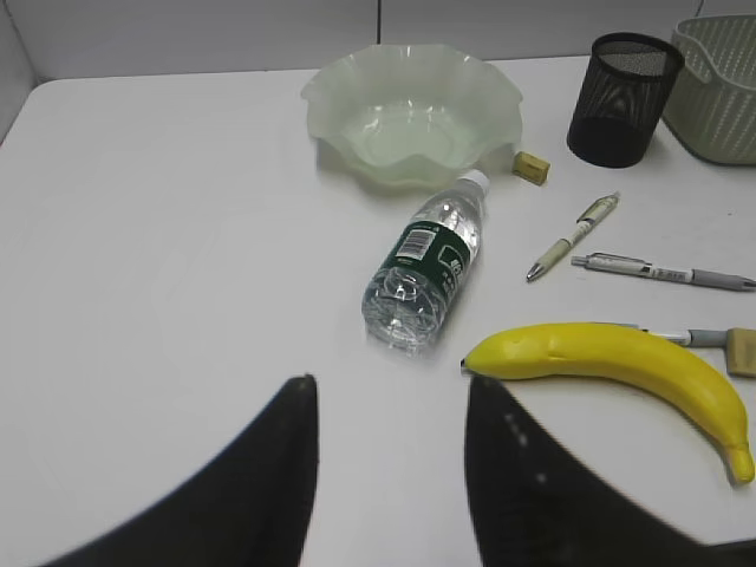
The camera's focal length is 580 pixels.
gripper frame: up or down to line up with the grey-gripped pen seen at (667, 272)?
Down.
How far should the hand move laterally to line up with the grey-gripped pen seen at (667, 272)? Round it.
23 cm right.
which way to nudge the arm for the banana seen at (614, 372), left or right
Right.
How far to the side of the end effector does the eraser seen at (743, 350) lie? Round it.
25 cm right.
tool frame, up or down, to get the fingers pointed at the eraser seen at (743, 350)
Down.
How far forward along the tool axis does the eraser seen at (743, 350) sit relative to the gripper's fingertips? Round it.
26 cm.
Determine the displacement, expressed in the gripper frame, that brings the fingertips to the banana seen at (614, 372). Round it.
16 cm right, 14 cm down, 24 cm forward.
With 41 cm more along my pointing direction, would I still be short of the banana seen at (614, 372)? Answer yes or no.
No.
